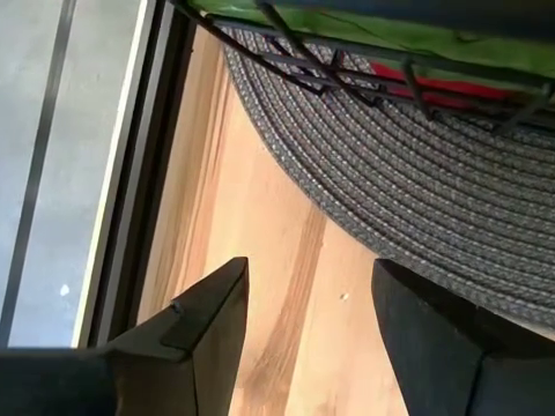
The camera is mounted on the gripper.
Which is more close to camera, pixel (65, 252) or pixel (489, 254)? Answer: pixel (489, 254)
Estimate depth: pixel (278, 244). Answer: 18.2 cm
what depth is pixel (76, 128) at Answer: 146.1 cm
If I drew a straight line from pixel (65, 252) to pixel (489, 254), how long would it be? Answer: 158.7 cm
